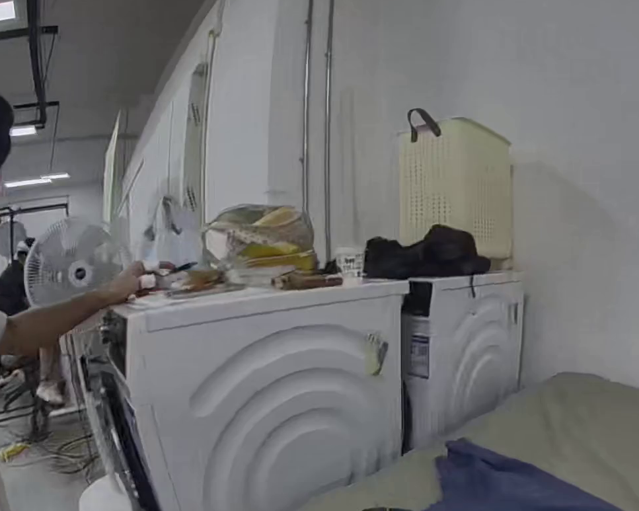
Operator: camera to the point at (484,95) distance pls
Answer in meters. Tell me briefly.
Robot: From the lens, the point at (484,95) is about 1.49 m away.
Operator: camera to the point at (628,295) distance pls
Answer in meters. Tell me briefly.
Robot: From the lens, the point at (628,295) is about 0.97 m away.
Operator: camera to the point at (189,282) distance pls
Answer in meters. Tell me briefly.
Robot: From the lens, the point at (189,282) is about 0.83 m away.
Operator: camera to the point at (449,83) distance pls
Answer in meters. Tell me briefly.
Robot: From the lens, the point at (449,83) is about 1.65 m away.
